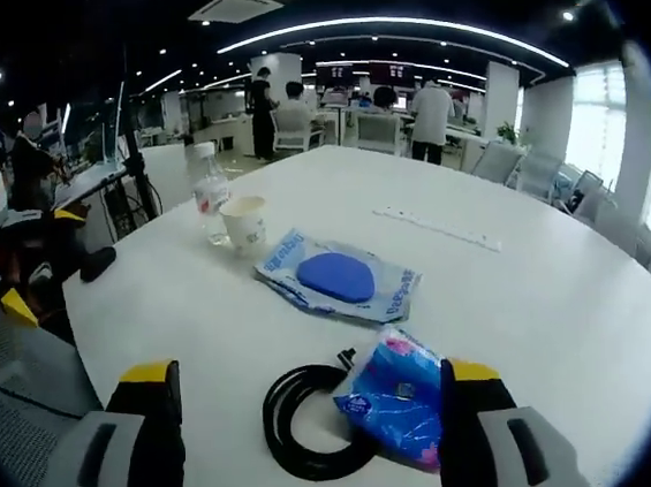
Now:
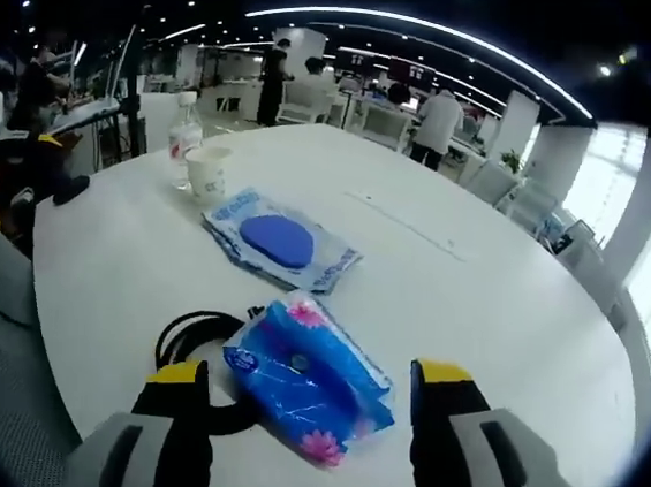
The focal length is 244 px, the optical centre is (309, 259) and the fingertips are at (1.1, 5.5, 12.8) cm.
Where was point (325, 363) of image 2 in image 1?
[425, 383]
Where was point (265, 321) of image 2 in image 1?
[372, 364]
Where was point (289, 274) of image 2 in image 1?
[360, 309]
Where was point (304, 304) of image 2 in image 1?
[390, 336]
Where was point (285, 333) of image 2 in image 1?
[390, 369]
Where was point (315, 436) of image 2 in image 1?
[431, 448]
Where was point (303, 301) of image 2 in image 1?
[389, 333]
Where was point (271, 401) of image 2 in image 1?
[389, 432]
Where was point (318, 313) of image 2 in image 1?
[404, 340]
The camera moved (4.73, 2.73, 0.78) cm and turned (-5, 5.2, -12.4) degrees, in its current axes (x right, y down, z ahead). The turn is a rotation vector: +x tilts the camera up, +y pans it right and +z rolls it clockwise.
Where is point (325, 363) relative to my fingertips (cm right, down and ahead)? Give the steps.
Match in image 1: (425, 383)
Lens distortion: too large to triangulate
Estimated depth ≈ 17.1 cm
Right of the camera ≈ 1.2 cm
Down from the camera ≈ 7.9 cm
Offset = (right, down, depth) − fingertips = (1.2, 7.9, 17.1) − (1.1, 5.5, 12.8) = (0.1, 2.4, 4.3) cm
Between the fingers? no
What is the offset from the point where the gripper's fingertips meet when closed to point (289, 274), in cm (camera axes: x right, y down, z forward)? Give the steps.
Match in image 1: (360, 309)
Lens distortion: small
With the camera's turn undone = (360, 309) rotated by (5, -5.2, 12.4) degrees = (328, 294)
Disparity in x = 328 − 289 = 39 px
Pixels from centre = 328 − 309 = 19 px
Depth = (focal length × move right − pixels from centre × move ahead) ÷ disparity = (244 × 4.73 − 19 × 0.78) ÷ 39 = (1154.12 − 14.82) ÷ 39 = 1139.3 ÷ 39 = 29.2 cm
Right of the camera = (x − centre x) × depth ÷ focal length = (289 − 309) × 29.2 ÷ 244 = -2.4 cm
Down from the camera = (y − centre y) × depth ÷ focal length = (274 − 259) × 29.2 ÷ 244 = 1.8 cm
Offset = (right, down, depth) − fingertips = (-2.4, 1.8, 29.2) − (1.1, 5.5, 12.8) = (-3.5, -3.7, 16.4) cm
Between the fingers? no
